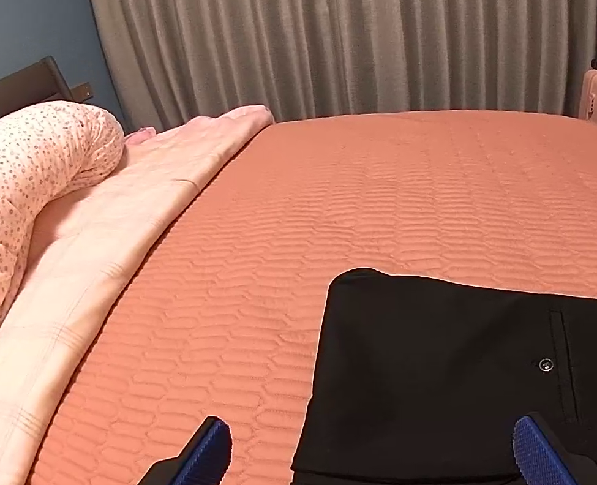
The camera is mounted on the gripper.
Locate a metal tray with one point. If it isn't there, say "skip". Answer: skip
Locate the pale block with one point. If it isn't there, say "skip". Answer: skip
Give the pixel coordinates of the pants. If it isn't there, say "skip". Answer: column 470, row 390
